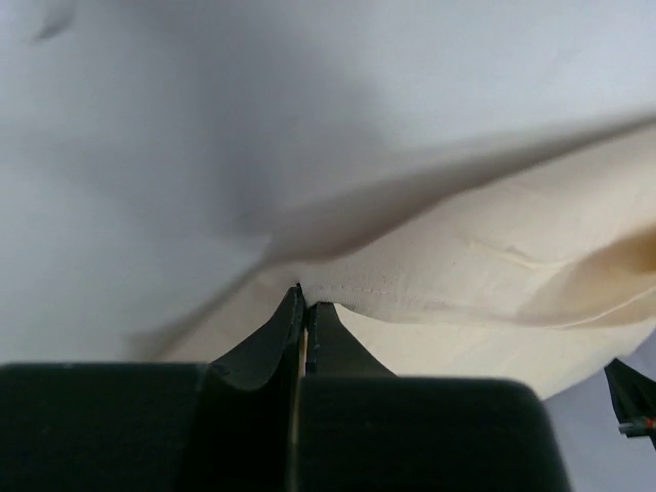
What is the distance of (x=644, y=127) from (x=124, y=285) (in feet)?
0.84

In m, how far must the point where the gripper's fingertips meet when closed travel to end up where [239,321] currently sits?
0.06

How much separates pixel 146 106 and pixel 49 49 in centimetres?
2.3

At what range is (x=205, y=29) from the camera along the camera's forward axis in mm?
98

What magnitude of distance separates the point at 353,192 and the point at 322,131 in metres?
0.03

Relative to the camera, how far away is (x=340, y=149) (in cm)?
14.0

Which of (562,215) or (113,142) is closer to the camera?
(113,142)

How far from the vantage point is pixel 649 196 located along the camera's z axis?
0.821 ft

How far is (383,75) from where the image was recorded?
125 mm

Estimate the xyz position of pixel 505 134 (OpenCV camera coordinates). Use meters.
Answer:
(0.076, -0.048, 0.168)

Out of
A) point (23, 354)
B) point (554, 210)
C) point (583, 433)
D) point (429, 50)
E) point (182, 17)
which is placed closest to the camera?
point (182, 17)

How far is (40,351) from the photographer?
0.16 m

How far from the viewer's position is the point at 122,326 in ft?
0.55

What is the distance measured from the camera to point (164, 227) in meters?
0.14

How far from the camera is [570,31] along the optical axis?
140 millimetres

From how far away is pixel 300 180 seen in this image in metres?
0.14

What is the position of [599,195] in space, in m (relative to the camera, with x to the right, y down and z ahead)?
(0.159, -0.031, 0.231)

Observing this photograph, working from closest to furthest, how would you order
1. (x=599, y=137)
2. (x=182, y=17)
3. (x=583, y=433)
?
(x=182, y=17) → (x=599, y=137) → (x=583, y=433)

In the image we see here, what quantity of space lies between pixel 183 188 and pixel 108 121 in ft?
0.10

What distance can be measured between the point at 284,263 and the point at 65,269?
0.264 ft

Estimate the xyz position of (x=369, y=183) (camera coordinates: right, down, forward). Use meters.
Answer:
(0.017, -0.025, 0.158)

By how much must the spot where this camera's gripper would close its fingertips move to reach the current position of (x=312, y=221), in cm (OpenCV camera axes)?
(0.0, -2.8, 1.2)

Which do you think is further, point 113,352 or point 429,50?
point 113,352

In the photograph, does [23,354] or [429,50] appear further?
[23,354]

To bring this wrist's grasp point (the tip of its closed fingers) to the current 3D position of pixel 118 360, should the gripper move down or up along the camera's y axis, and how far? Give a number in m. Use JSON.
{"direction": "down", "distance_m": 0.033}

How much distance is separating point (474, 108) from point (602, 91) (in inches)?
2.70

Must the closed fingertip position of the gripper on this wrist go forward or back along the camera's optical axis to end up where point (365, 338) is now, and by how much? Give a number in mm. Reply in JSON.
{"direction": "forward", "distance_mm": 102}
